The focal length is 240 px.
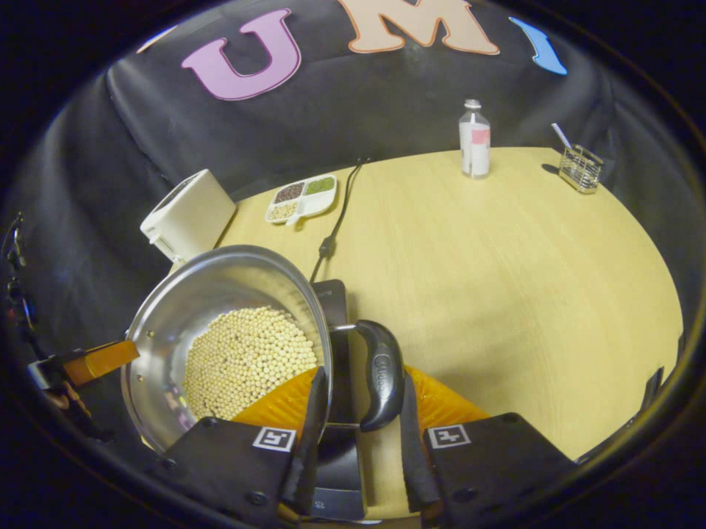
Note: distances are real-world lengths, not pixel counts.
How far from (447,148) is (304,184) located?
15.54 inches

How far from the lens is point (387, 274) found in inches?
12.83

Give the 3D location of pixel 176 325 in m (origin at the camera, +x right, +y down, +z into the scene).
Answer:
(-0.213, 0.082, 0.218)

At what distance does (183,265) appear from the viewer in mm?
218

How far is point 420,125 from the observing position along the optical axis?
1.569 feet

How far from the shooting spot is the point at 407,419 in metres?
0.079

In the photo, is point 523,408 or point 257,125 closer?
point 523,408

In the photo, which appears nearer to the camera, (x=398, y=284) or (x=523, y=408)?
(x=523, y=408)

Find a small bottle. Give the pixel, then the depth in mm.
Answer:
(475,139), 345 mm

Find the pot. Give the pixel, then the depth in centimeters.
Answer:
(215, 286), 23.2 centimeters

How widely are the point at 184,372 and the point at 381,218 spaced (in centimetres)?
40.1

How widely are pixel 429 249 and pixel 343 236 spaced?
14.8 centimetres

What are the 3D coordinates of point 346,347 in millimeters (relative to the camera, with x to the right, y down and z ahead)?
(-7, 85, 204)

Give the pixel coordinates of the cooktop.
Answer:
[330,295]

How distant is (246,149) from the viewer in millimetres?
508

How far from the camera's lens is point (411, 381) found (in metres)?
0.110

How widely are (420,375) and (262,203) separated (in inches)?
22.23

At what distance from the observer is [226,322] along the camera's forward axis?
233mm

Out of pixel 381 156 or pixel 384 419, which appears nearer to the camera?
pixel 384 419

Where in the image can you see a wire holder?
[579,167]

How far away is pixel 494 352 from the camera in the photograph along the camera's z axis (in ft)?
0.684
